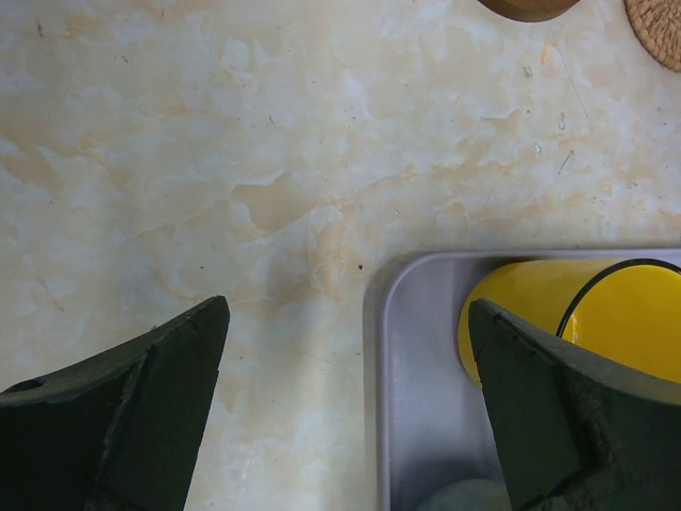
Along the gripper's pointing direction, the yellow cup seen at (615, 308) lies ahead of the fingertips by 4 cm.
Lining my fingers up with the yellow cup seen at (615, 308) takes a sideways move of 14 cm to the right.
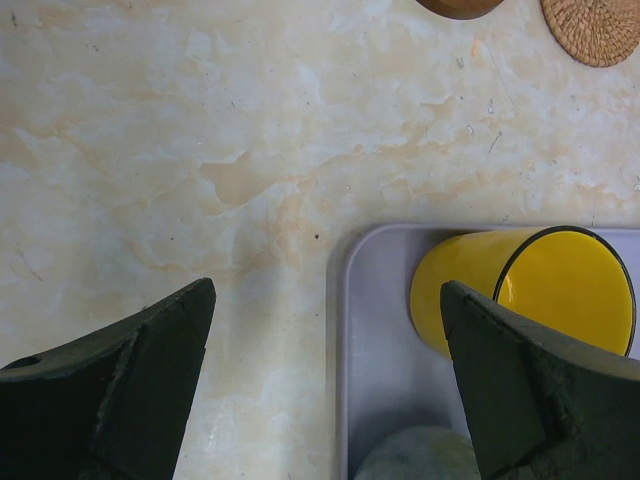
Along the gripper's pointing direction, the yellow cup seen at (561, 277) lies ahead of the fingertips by 5 cm.
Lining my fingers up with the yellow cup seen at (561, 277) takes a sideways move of 13 cm to the right.
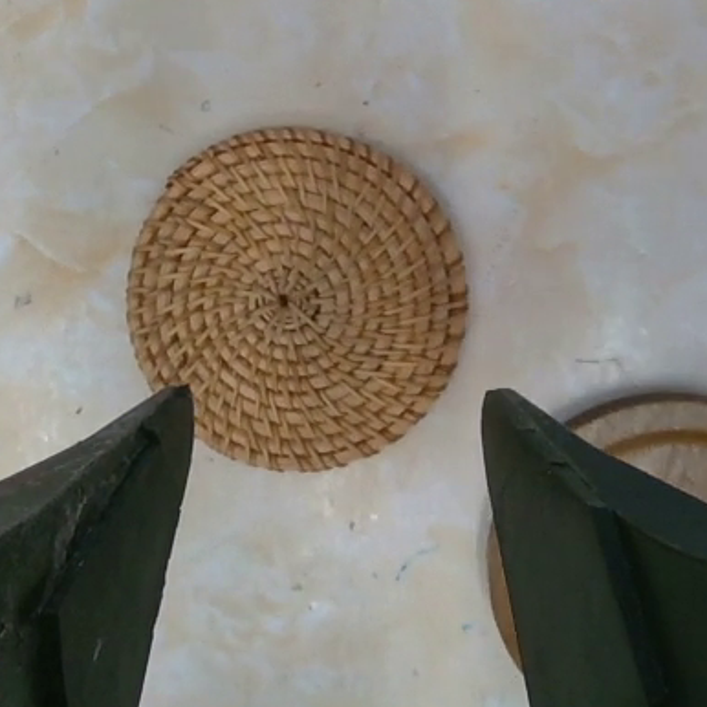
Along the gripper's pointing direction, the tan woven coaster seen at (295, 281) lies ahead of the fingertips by 7 cm.
